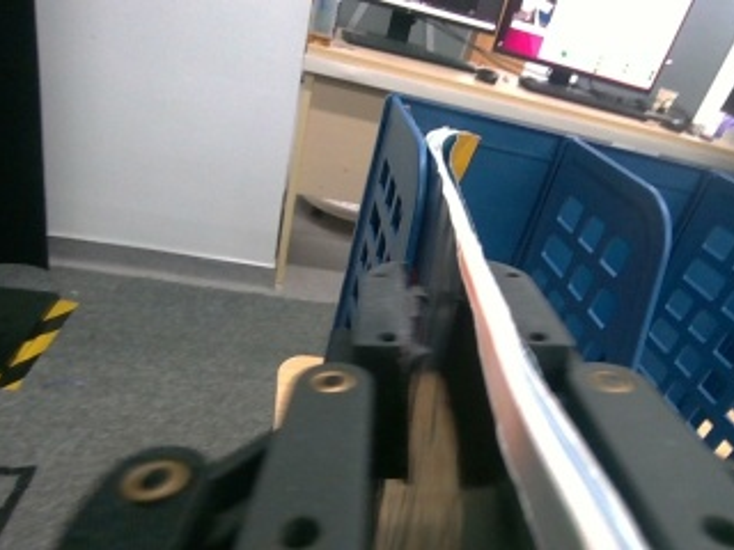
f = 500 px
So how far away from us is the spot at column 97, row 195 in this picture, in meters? 1.42m
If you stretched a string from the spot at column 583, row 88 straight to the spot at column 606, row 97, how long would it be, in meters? 0.09m
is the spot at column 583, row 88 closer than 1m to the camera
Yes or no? no
